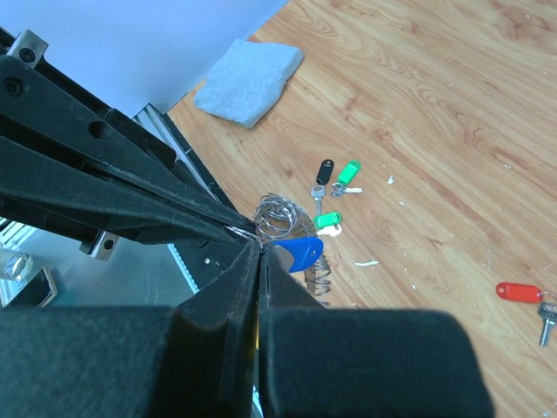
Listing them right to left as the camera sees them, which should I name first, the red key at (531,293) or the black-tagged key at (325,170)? the red key
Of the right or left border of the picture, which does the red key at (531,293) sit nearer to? right
